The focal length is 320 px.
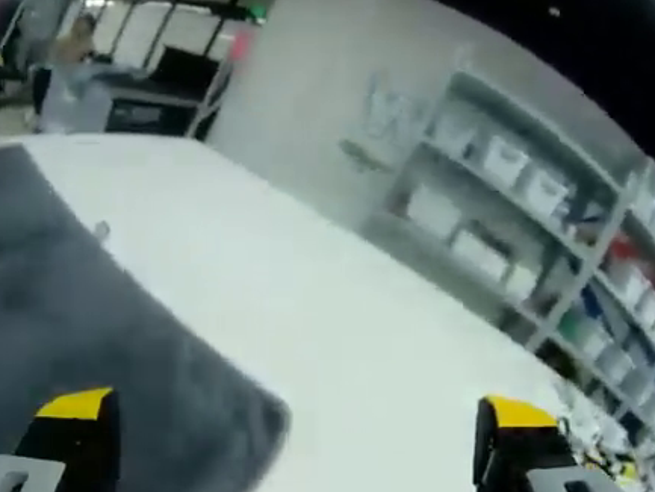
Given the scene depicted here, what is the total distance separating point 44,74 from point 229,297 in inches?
127.89

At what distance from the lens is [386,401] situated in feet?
1.301

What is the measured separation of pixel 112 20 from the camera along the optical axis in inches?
129.84

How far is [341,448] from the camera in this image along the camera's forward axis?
29.2cm

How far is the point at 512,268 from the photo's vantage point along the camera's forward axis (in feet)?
7.106

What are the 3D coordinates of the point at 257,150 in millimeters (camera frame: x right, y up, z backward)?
(-616, 870, -2777)

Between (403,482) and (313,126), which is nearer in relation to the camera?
(403,482)

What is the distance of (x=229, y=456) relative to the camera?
0.220m

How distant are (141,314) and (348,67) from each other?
8.965 ft

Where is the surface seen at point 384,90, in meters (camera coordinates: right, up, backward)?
(0.515, 1.307, -2.463)

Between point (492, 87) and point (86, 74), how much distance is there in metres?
2.816

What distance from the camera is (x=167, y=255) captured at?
428 mm

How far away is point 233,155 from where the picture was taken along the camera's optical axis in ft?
9.243

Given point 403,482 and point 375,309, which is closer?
point 403,482

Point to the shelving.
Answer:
(542,224)

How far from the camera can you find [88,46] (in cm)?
196.3

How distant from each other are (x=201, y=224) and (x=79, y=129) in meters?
2.163

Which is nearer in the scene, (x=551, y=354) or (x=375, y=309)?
(x=375, y=309)
